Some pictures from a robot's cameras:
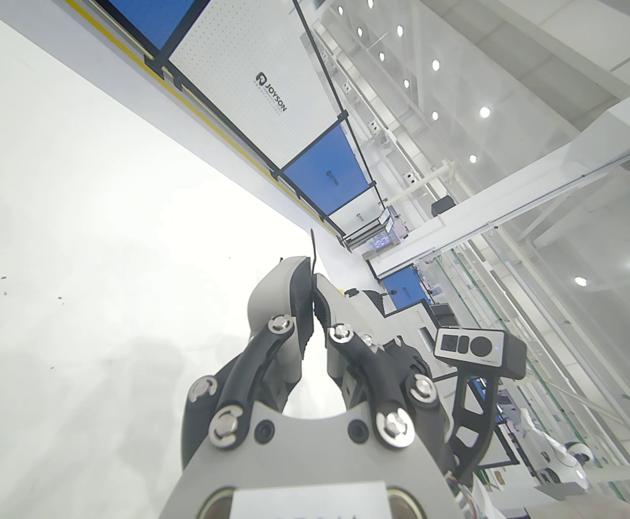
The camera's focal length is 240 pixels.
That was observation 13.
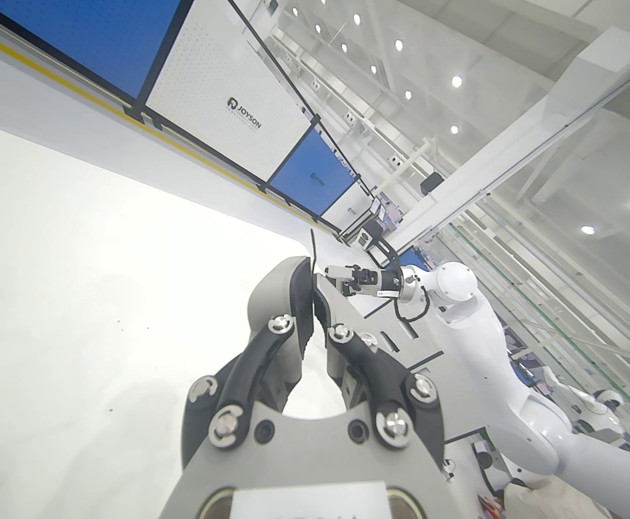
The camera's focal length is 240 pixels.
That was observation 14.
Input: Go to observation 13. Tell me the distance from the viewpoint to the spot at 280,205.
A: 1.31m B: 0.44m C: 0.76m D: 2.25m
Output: D
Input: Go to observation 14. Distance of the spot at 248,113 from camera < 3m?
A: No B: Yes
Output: B
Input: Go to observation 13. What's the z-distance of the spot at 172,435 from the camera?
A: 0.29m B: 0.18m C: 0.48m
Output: B
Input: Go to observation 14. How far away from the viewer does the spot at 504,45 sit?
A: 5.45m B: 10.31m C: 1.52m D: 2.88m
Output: D
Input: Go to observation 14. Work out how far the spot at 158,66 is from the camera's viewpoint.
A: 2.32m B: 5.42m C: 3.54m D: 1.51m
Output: D
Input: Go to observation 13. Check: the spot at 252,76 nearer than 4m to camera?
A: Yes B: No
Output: A
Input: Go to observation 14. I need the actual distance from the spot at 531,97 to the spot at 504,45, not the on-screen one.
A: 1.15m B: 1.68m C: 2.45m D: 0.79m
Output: D
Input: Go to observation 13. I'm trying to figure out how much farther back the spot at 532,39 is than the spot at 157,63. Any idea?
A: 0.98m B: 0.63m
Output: A
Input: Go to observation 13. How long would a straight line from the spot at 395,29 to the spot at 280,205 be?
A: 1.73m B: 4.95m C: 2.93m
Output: B
